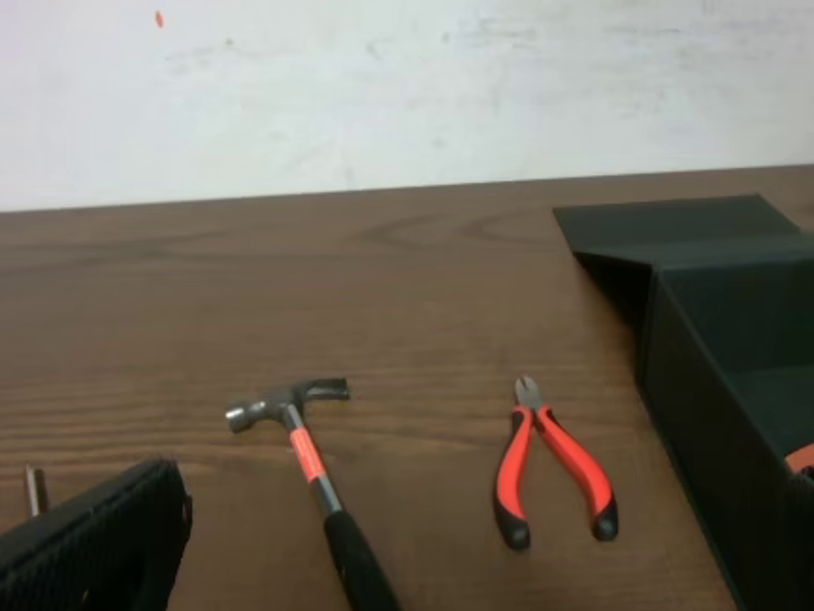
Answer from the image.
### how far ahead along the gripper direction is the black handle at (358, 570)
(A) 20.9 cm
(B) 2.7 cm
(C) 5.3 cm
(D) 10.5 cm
D

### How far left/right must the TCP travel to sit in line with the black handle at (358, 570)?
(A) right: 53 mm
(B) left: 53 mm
B

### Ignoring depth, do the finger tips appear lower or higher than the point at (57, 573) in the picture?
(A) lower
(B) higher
B

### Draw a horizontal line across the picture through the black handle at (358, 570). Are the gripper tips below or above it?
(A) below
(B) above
B

